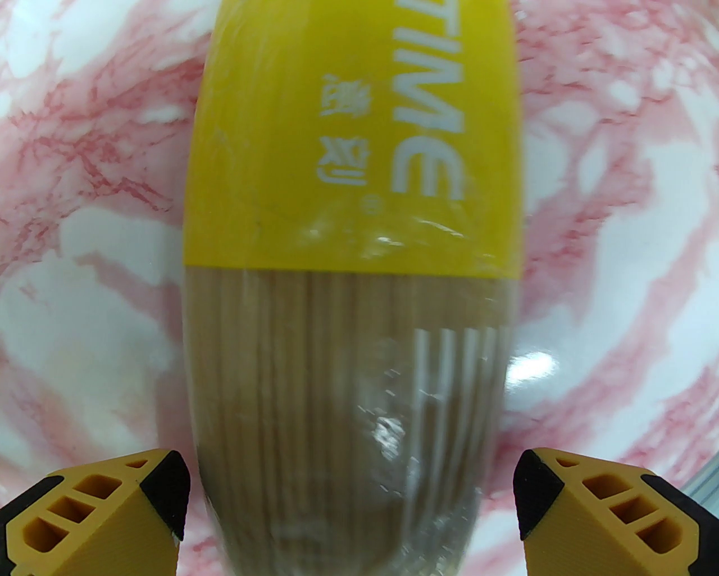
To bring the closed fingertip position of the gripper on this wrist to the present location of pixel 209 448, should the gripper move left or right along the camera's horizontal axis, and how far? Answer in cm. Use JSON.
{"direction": "left", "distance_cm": 2.6}

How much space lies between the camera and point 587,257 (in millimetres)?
103

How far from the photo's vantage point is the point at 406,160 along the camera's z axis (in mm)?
69

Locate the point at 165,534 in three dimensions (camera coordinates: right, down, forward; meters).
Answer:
(-0.047, 0.063, 0.073)

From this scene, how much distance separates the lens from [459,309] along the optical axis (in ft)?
0.25

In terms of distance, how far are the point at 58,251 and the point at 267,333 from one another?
83 millimetres

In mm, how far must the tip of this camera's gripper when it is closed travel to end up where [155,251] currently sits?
74

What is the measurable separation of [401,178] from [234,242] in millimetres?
33

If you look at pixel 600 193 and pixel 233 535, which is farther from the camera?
pixel 600 193

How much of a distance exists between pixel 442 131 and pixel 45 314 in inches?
5.02

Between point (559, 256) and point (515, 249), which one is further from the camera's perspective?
point (559, 256)

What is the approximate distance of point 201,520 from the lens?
104mm

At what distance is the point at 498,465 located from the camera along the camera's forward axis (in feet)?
0.36

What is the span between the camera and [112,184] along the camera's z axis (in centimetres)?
9.1

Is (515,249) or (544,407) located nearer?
(515,249)

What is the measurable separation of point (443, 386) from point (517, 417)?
0.05 metres

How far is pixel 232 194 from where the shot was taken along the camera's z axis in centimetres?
6.8

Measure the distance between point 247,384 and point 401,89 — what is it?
6.5 centimetres

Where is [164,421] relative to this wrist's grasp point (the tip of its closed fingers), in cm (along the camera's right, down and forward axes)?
(-5.0, -0.6, 0.8)

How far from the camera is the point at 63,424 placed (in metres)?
0.10

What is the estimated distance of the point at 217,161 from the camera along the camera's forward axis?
6.9cm

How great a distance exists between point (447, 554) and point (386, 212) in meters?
0.09

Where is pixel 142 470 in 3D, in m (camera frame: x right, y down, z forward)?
(-0.050, 0.044, 0.074)

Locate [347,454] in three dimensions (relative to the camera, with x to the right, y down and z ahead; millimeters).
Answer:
(0, 33, 72)

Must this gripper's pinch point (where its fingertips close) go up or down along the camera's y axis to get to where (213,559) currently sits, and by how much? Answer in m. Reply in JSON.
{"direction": "down", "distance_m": 0.055}
